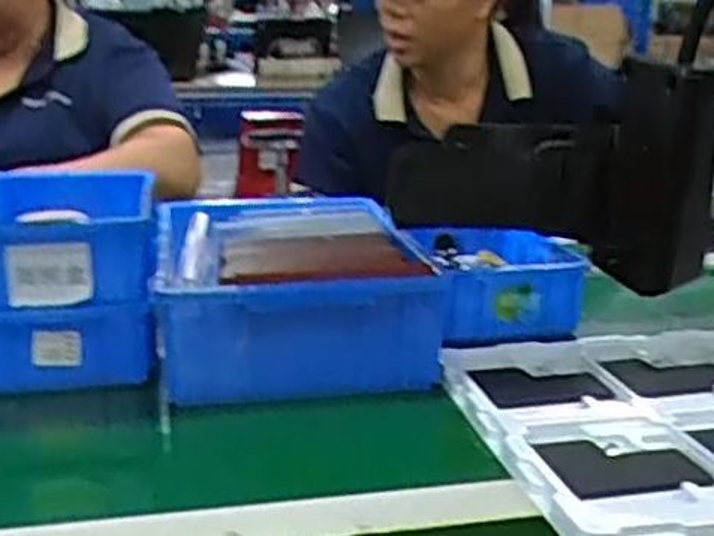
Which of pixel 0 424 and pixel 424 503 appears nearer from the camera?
pixel 424 503

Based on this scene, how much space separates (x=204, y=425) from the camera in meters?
0.618

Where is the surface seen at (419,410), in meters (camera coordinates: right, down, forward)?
(0.044, 0.099, 0.633)

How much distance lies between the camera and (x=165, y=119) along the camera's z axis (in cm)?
105.8

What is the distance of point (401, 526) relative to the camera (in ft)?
1.562

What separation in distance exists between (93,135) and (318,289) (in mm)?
662

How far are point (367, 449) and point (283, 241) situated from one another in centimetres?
20.0

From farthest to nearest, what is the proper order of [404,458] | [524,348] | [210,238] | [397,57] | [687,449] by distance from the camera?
[397,57] → [210,238] → [524,348] → [404,458] → [687,449]

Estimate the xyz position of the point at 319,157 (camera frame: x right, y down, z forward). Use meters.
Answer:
(-0.051, -0.150, 1.248)

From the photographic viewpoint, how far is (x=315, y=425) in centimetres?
61.8

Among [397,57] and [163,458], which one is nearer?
[163,458]

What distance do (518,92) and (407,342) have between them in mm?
559

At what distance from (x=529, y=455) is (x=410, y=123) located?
751 mm

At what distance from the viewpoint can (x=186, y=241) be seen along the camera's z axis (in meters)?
0.800

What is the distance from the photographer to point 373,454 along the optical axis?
0.618 m

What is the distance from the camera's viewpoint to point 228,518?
18.83 inches

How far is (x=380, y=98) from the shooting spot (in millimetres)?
1197

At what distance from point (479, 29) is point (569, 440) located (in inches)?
25.85

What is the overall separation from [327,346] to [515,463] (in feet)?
0.544

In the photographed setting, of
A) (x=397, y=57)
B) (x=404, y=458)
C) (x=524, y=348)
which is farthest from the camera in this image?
(x=397, y=57)

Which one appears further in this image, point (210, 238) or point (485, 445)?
point (210, 238)

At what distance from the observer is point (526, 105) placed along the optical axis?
3.598ft

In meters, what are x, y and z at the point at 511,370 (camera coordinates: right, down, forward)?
(0.115, 0.076, 0.680)
